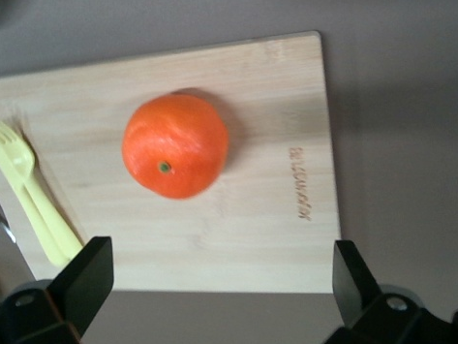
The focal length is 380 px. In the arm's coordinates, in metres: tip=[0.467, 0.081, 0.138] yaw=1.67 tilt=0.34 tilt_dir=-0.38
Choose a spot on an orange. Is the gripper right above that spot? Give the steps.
Orange: at (174, 145)
Going straight down, the gripper lands at: (262, 132)
Offset right in the image ≈ -0.049 m
Offset up in the image ≈ 0.013 m (as if seen from straight overhead; perspective puts the point's pixel below the landing spot)
Image right, in the arm's axes = (cos(yaw), sin(yaw)) = (cos(1.67), sin(1.67)) = (-0.099, 0.995)
Image up, in the arm's axes = (-sin(yaw), cos(yaw)) = (-0.995, -0.099)
Move = offset right · image right + offset up · image up = -0.049 · (-0.099, 0.995) + 0.013 · (-0.995, -0.099) = (-0.008, -0.050) m
Target = tip + move = (0.467, 0.081) + (-0.008, -0.050) = (0.459, 0.031) m
Length of the move = √((-0.008)² + (-0.050)²) = 0.051 m
Lined up (within 0.02 m)? 0.051 ≥ 0.02, so no
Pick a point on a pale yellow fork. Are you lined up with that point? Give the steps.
Pale yellow fork: at (20, 158)
Going straight down, the gripper lands at: (262, 132)
Offset right in the image ≈ -0.216 m
Offset up in the image ≈ -0.036 m
Image right, in the arm's axes = (cos(yaw), sin(yaw)) = (cos(1.67), sin(1.67)) = (-0.099, 0.995)
Image up, in the arm's axes = (-sin(yaw), cos(yaw)) = (-0.995, -0.099)
Move = offset right · image right + offset up · image up = -0.216 · (-0.099, 0.995) + (-0.036) · (-0.995, -0.099) = (0.057, -0.211) m
Target = tip + move = (0.467, 0.081) + (0.057, -0.211) = (0.524, -0.130) m
Length of the move = √(0.057² + (-0.211)²) = 0.219 m
Lined up (within 0.02 m)? 0.219 ≥ 0.02, so no
